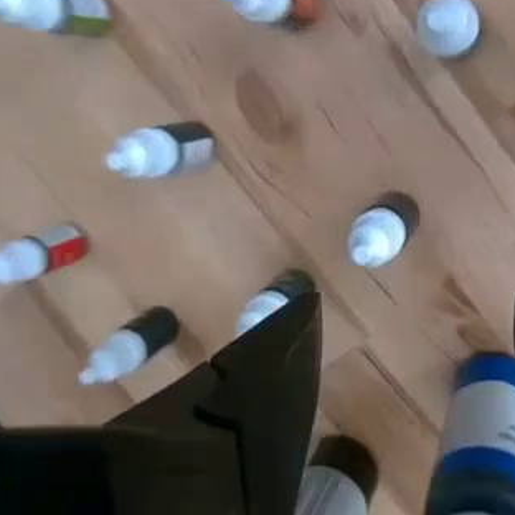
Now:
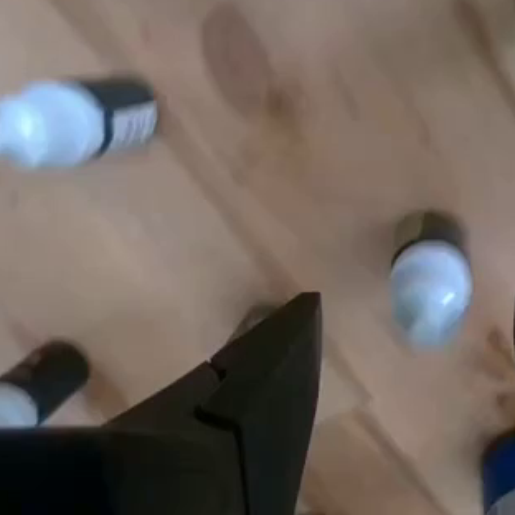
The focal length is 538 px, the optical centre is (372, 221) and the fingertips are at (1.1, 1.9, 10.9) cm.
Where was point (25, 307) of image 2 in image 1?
[138, 283]
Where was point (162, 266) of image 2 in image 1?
[222, 246]
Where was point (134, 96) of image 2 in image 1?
[197, 133]
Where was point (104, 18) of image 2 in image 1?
[178, 87]
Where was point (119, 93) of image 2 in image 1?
[188, 132]
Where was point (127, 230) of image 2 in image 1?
[198, 223]
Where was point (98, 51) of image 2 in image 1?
[176, 108]
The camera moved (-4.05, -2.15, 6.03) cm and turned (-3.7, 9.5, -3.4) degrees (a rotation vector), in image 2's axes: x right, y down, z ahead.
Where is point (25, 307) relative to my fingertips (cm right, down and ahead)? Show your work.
Match in image 1: (138, 283)
Lens distortion: small
With the camera's turn undone = (138, 283) rotated by (3.7, -9.5, 3.4) degrees = (21, 234)
Shift in y = 234 - 307 = -73 px
Pixels from centre = 234 - 221 = 13 px
Depth = (focal length * move down - pixels from centre * move ahead) / shift = (538 * (-2.15) - 13 * 6.03) / (-73) = (-1156.7 - 78.39) / (-73) = -1235.09 / (-73) = 16.9 cm
Right of the camera ~ -11.0 cm
Down from the camera ~ 2.8 cm
From the fingertips = (right, down, depth) - fingertips = (-11.0, 2.8, 16.9) - (1.1, 1.9, 10.9) = (-12.1, 0.9, 6.0) cm
If I closed now, would that point be between the fingertips? no
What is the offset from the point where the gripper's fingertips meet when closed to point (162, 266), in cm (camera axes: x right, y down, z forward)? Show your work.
Match in image 1: (222, 246)
Lens distortion: small
With the camera's turn undone = (222, 246) rotated by (3.7, -9.5, 3.4) degrees = (120, 199)
Shift in y = 199 - 266 = -67 px
Pixels from centre = 199 - 221 = -22 px
Depth = (focal length * move down - pixels from centre * move ahead) / shift = (538 * (-2.15) - (-22) * 6.03) / (-67) = (-1156.7 - (-132.66)) / (-67) = -1024.04 / (-67) = 15.3 cm
Right of the camera = (x - centre x) * depth / focal length = (162 - 372) * 15.3 / 538 = -6.0 cm
Down from the camera = (y - centre y) * depth / focal length = (266 - 221) * 15.3 / 538 = 1.3 cm
From the fingertips = (right, down, depth) - fingertips = (-6.0, 1.3, 15.3) - (1.1, 1.9, 10.9) = (-7.1, -0.6, 4.4) cm
If I closed now, would that point be between the fingertips? no
